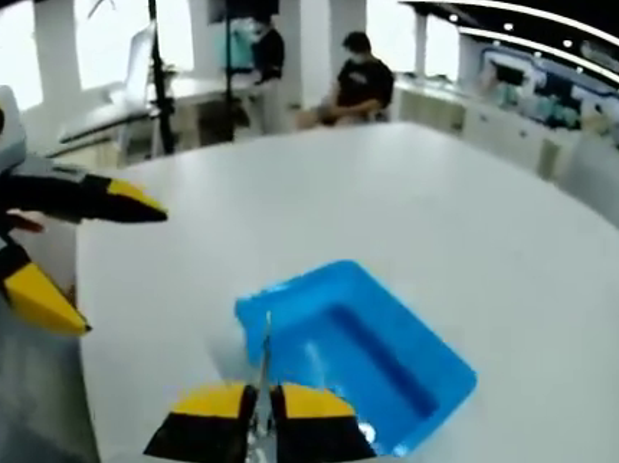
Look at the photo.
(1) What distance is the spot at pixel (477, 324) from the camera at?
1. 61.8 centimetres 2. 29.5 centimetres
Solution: 2
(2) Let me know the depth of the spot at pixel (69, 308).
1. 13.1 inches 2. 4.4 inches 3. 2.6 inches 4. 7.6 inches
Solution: 2
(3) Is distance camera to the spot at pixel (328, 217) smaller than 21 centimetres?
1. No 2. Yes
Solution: 1
